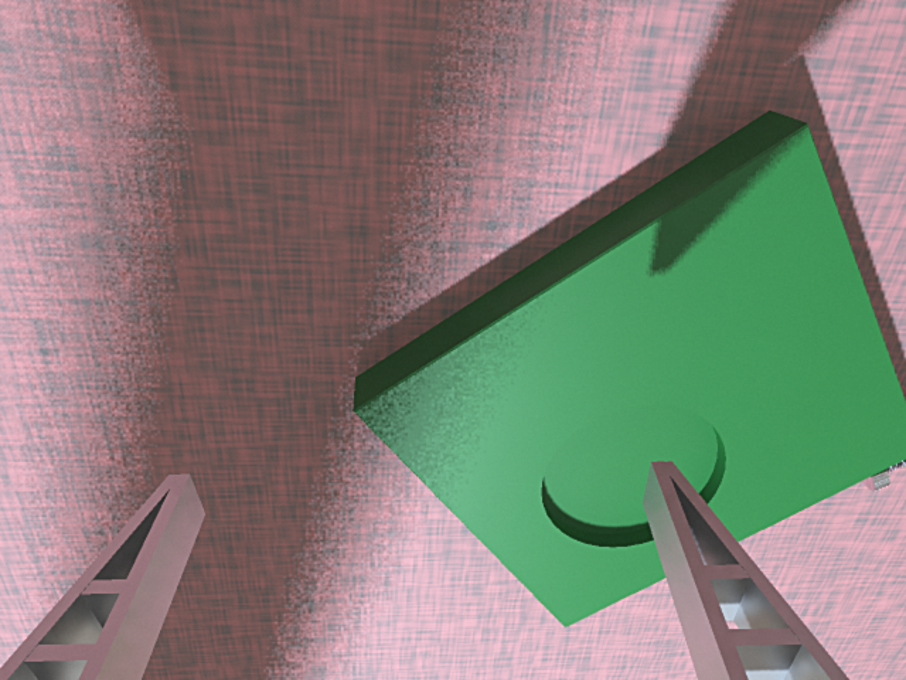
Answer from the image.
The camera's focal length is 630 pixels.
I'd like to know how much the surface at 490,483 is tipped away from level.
About 0°
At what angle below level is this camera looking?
About 60°
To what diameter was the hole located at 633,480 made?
About 5 centimeters
